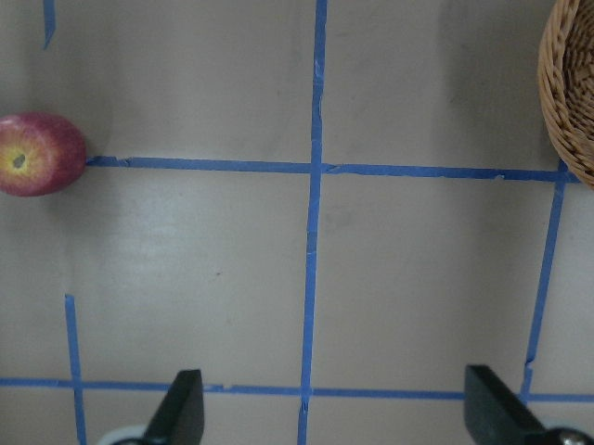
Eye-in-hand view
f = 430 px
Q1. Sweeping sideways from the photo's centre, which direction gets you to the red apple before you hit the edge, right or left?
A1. Left

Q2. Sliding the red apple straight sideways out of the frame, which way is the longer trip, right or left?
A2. Right

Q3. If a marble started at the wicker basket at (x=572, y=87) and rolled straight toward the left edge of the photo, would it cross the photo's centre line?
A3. Yes

